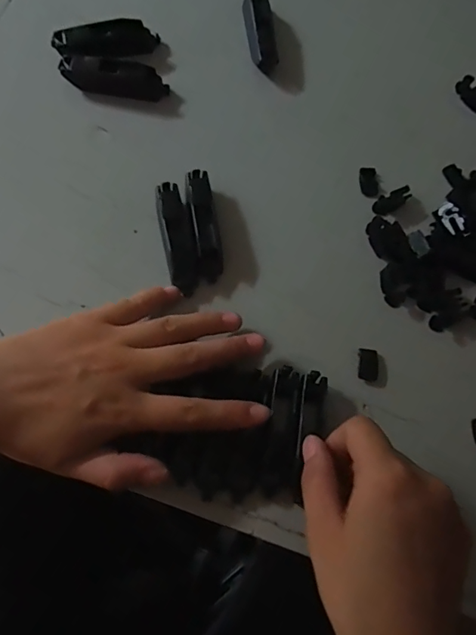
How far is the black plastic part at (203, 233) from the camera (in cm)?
31.0
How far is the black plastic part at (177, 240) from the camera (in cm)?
30.1
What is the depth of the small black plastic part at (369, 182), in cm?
33.7
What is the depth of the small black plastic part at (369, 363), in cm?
30.1
